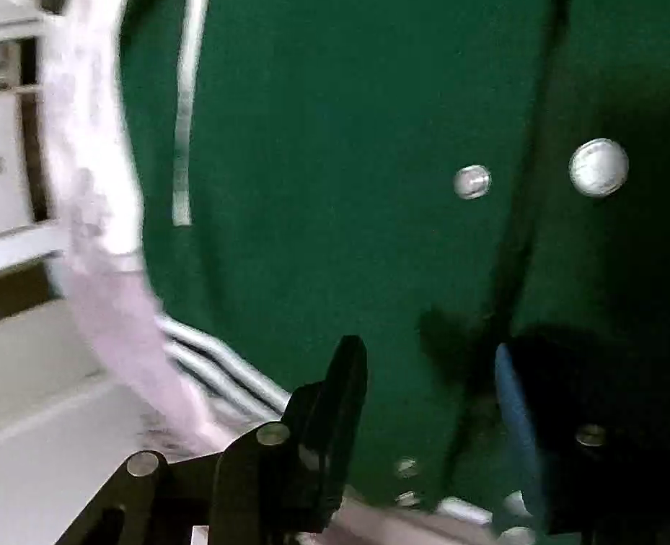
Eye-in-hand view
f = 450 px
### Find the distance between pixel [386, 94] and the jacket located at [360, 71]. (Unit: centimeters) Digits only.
1.1

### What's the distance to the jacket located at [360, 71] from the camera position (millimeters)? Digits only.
106

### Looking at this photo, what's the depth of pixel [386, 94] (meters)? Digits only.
0.102

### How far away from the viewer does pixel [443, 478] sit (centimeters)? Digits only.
13.2

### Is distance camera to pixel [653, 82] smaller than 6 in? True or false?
True.

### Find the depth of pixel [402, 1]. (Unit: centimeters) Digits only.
9.1

